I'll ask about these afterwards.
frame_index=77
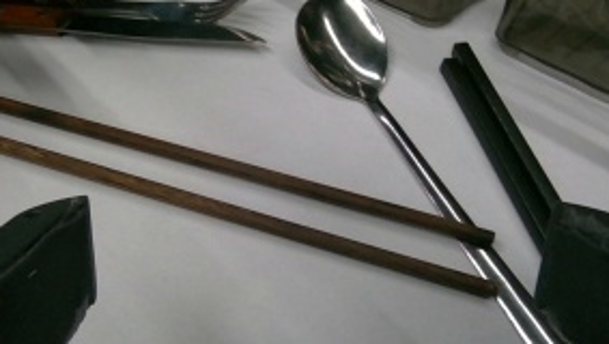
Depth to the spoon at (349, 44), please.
0.191 metres
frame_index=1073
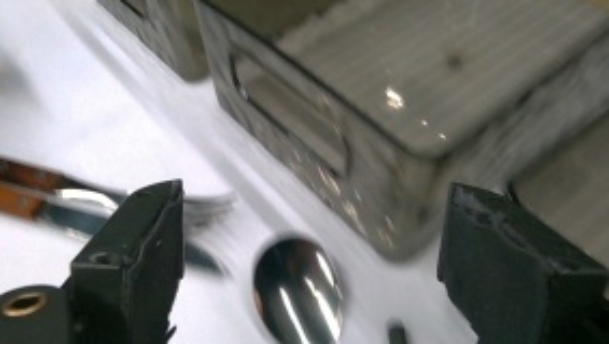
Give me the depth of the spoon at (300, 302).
0.191 metres
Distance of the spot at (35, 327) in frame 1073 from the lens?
0.057 metres
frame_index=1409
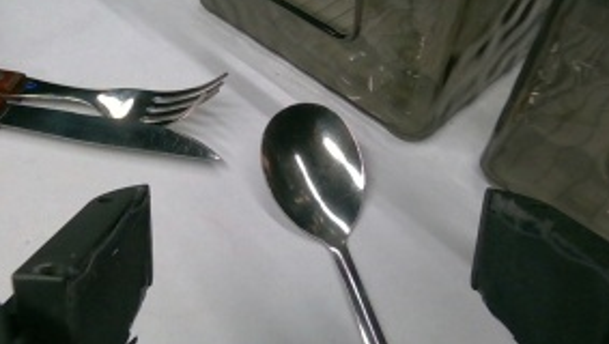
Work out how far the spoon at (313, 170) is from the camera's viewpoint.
0.166 metres
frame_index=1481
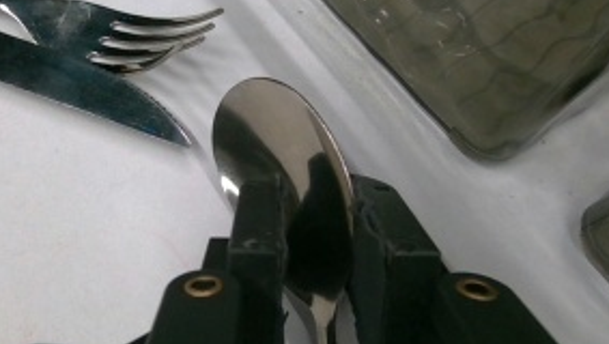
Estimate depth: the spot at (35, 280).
0.105 metres
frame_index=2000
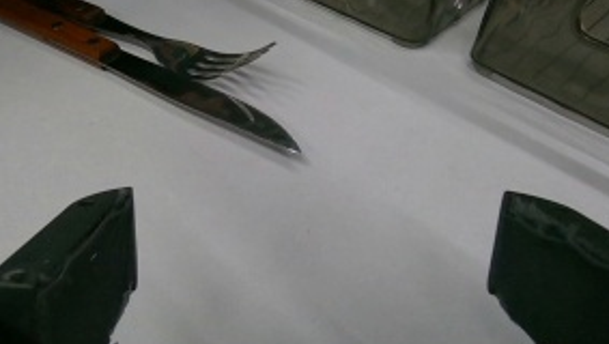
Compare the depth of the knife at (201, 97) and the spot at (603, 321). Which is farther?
the knife at (201, 97)
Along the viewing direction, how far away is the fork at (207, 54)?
0.218 metres
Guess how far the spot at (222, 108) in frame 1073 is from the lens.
0.278 metres
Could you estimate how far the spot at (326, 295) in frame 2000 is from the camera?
0.141 metres
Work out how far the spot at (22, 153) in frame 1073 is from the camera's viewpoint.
0.267 metres
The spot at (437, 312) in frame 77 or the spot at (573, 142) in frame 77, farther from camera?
the spot at (573, 142) in frame 77
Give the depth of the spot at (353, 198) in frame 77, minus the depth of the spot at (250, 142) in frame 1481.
0.060 metres
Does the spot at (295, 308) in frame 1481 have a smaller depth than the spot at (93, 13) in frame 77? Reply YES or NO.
YES
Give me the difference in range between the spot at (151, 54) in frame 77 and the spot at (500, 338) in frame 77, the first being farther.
0.087 metres
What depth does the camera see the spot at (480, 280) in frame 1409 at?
0.095 metres
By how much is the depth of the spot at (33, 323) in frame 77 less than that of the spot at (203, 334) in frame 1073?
0.133 metres
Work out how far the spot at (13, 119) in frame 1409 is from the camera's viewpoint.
0.195 metres
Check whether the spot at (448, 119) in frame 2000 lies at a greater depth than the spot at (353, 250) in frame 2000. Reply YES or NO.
YES
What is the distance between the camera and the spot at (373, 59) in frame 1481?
0.138 metres
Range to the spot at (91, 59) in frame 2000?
0.211 metres
